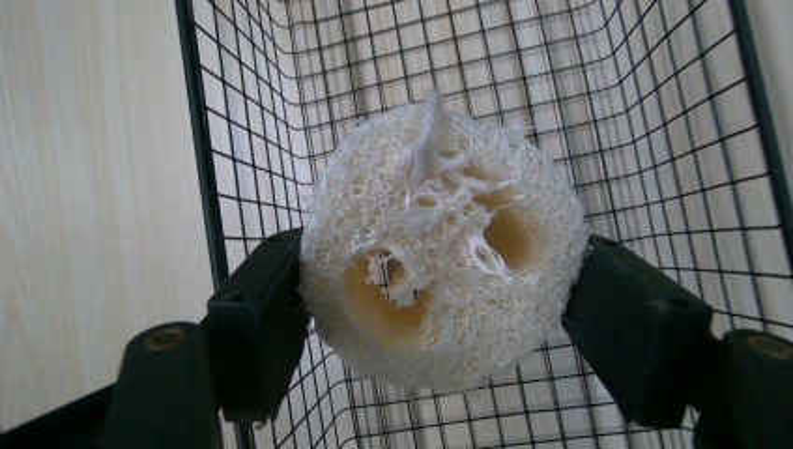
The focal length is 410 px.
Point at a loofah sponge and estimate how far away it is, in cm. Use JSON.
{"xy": [444, 234], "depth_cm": 7.8}
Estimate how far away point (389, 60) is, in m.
0.19
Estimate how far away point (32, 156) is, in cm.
21.7
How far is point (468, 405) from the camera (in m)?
0.18
